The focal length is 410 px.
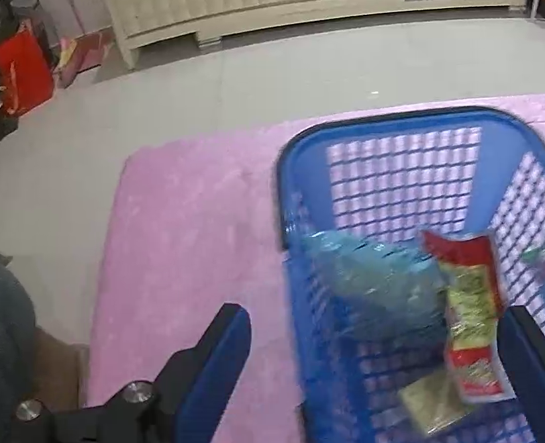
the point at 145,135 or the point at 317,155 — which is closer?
the point at 317,155

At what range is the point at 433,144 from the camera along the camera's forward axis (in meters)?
0.267

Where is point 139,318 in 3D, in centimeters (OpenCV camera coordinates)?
(-12.1, 8.5, 34.7)

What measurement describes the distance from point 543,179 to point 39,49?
183.5cm

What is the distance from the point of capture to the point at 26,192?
3.913ft

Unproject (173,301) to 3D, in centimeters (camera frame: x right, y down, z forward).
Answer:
(-8.9, 6.9, 35.1)

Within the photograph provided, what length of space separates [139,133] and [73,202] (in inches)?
11.86

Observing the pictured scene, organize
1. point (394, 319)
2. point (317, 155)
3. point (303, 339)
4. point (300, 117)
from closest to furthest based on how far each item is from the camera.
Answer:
point (303, 339)
point (394, 319)
point (317, 155)
point (300, 117)

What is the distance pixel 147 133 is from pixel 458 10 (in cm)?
130.9

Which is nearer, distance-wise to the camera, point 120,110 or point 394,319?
point 394,319

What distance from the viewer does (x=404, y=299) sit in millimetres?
225

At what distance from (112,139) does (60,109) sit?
43.7cm

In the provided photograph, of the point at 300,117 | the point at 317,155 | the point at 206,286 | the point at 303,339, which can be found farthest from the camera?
the point at 300,117

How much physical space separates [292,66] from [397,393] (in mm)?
1227

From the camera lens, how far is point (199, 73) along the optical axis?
1.382m

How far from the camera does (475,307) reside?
0.882 feet

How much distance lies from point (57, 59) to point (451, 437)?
76.89 inches

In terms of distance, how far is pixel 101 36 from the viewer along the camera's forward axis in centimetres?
167.3

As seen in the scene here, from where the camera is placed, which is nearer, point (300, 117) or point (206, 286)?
point (206, 286)

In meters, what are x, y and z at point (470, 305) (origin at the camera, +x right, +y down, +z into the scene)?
(0.141, 0.063, 0.270)

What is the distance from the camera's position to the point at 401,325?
239mm

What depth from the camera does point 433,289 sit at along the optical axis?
9.16 inches

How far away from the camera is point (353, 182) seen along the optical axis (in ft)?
0.951
